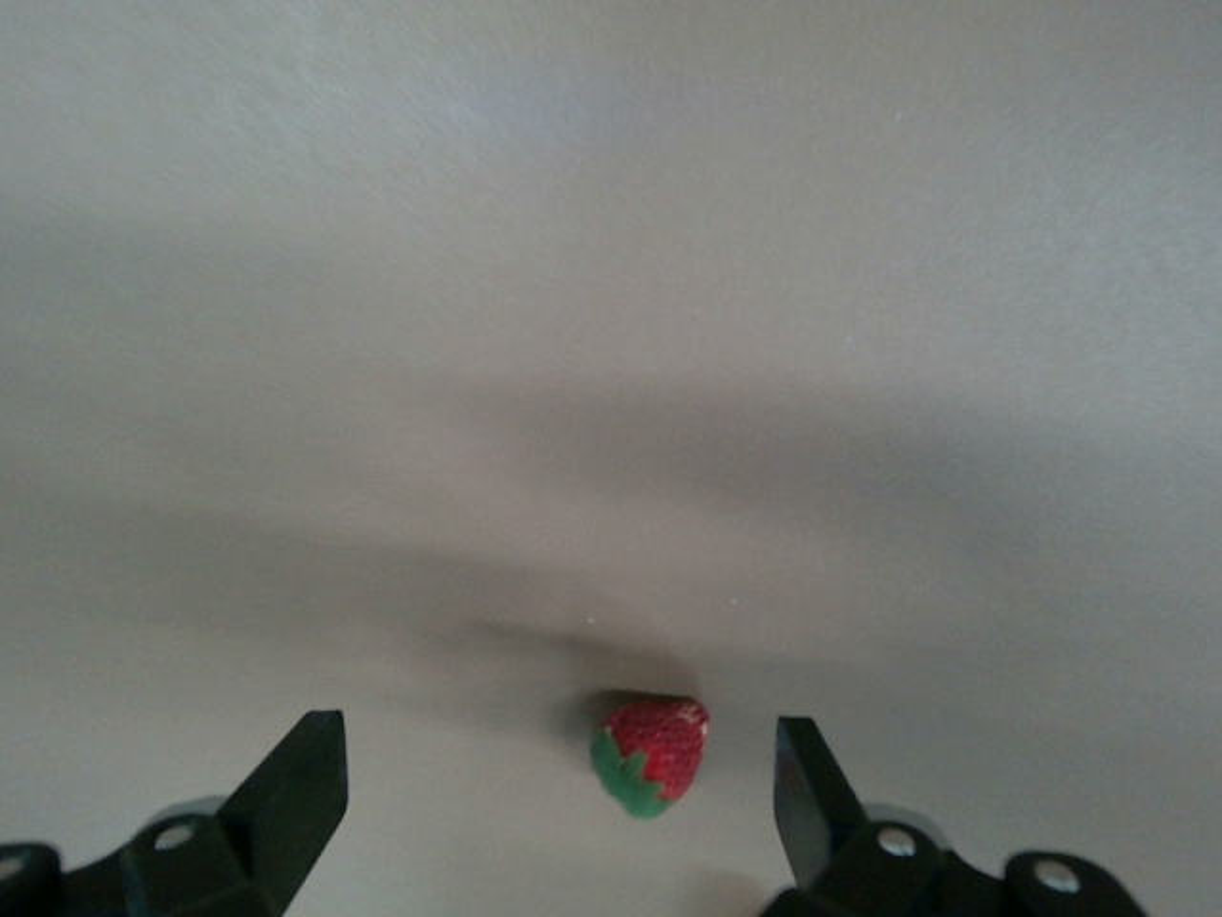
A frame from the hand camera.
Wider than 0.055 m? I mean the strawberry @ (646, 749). no
